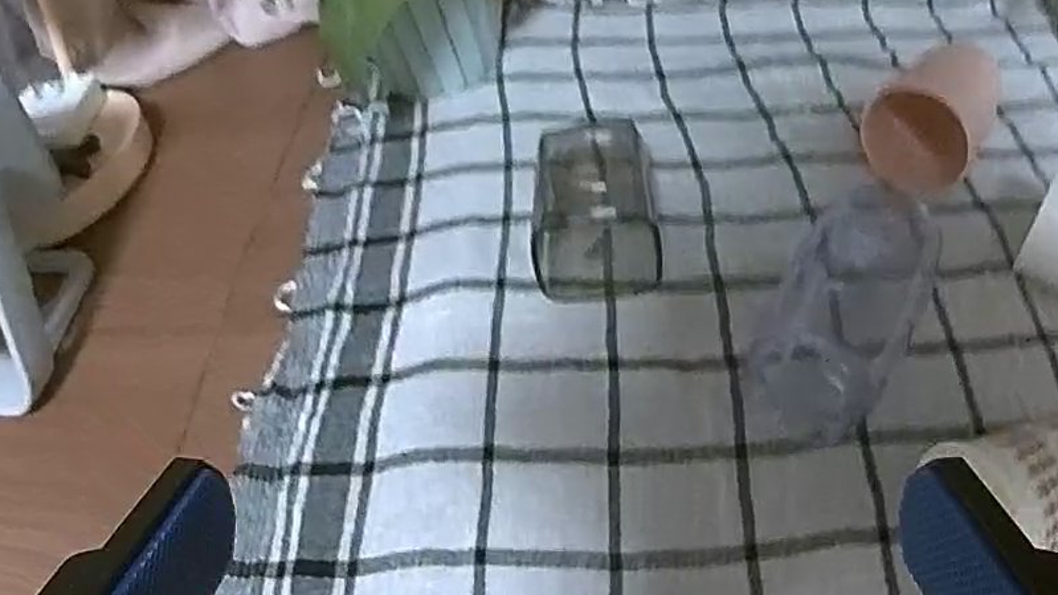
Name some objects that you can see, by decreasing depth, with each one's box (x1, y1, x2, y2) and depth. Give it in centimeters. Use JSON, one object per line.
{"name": "pink cup", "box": [861, 44, 1001, 196], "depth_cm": 47.2}
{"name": "clear plastic bottle", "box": [748, 184, 940, 445], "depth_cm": 39.0}

